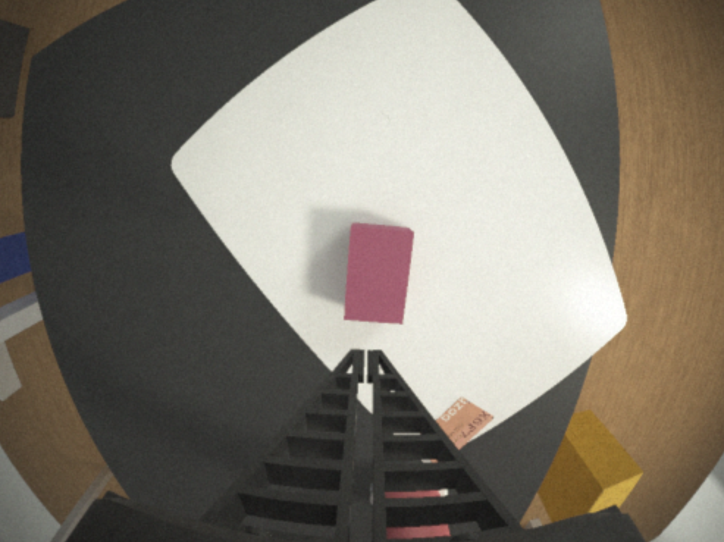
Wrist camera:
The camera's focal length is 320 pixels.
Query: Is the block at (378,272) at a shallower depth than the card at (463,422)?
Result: Yes.
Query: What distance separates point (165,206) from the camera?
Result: 23.7 cm.
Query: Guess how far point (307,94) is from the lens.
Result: 21.5 cm.
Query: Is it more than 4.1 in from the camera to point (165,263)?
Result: Yes.
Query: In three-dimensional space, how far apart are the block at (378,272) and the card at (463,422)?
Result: 19.1 cm.
